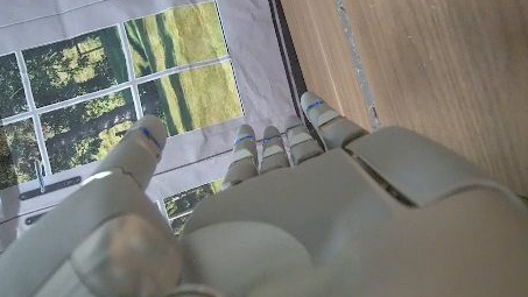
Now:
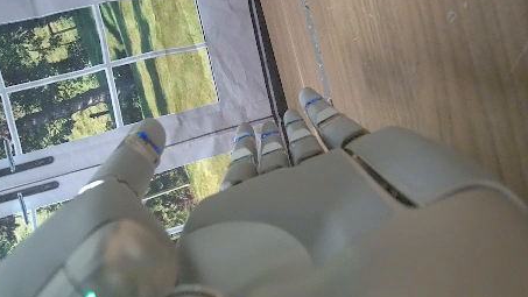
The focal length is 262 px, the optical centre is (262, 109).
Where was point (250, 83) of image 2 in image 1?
[275, 94]
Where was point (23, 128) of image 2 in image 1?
[53, 148]
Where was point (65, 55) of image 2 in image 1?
[92, 74]
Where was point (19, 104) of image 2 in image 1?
[48, 124]
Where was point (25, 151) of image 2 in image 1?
[54, 172]
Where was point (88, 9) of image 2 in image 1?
[113, 28]
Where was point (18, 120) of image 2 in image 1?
[47, 141]
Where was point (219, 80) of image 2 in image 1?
[244, 93]
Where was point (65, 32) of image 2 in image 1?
[92, 51]
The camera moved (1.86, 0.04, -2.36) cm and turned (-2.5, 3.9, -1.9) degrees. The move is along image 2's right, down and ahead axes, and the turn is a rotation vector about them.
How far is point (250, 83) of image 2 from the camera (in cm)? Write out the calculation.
Same point in image 1: (275, 94)
Lens distortion: small
With the camera's turn undone = (275, 94) rotated by (2.5, -3.9, 1.9) degrees = (258, 83)
Parallax in x = 258 − 250 = 8 px, too small to triangulate
Estimated depth ≈ 57.0 cm
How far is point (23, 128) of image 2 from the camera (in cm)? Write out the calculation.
Same point in image 1: (53, 148)
Lens distortion: small
With the camera's turn undone = (53, 148) rotated by (2.5, -3.9, 1.9) degrees = (22, 131)
Parallax in y = 131 − 128 = 3 px, too small to triangulate
Estimated depth ≈ 50.0 cm
